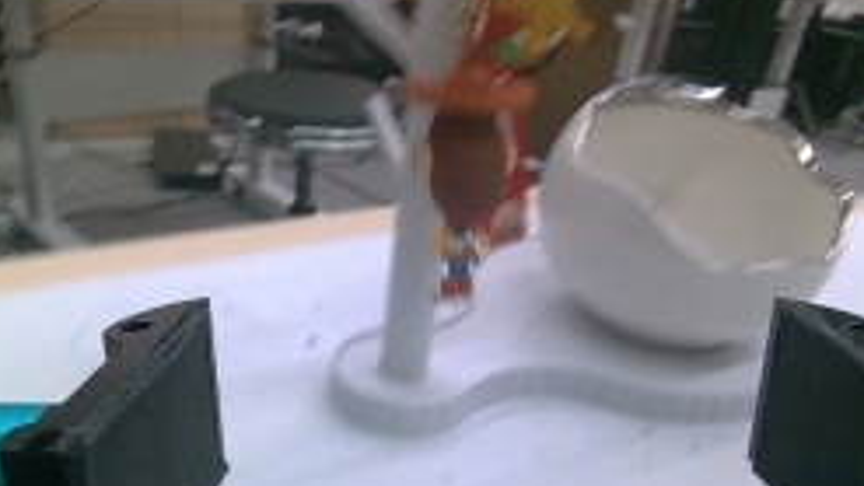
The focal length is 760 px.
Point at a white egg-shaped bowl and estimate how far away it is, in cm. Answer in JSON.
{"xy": [694, 215], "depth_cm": 39.8}
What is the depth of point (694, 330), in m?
0.327
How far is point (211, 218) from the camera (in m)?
2.029
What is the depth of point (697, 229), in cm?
39.8
